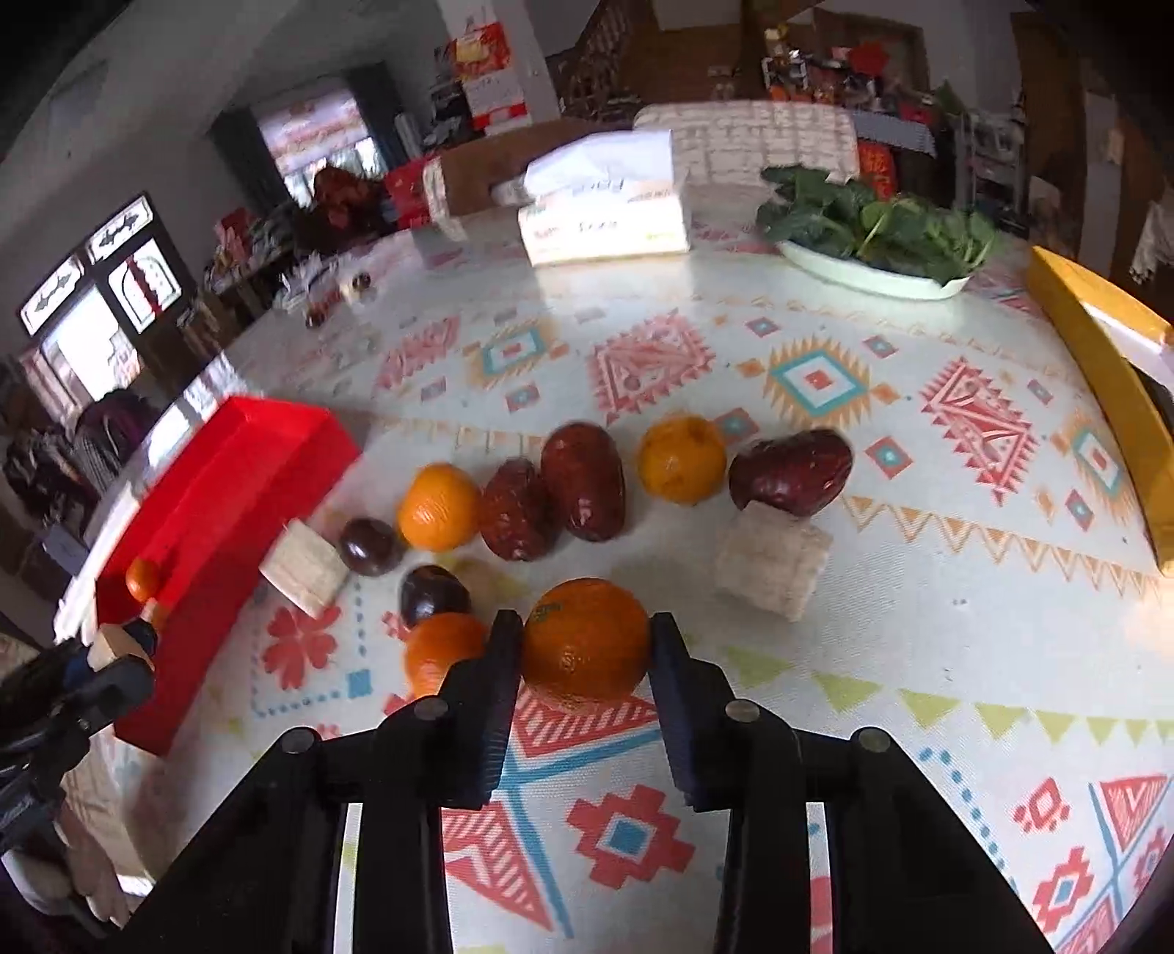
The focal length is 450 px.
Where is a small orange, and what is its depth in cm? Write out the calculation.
Pixel: (438, 511)
Opposite edges: (436, 551), (441, 463)
Span in pixels = √((441 - 436)² + (551 - 463)²) = 88 px
True span ≈ 3.4 cm
Depth = focal length × true span / span in pixels = 450 × 3.4 / 88 = 17.4 cm
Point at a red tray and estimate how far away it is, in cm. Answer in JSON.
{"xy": [263, 461], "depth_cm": 28.0}
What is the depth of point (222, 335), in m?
2.963
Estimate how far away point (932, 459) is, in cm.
14.9
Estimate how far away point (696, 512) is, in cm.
16.4
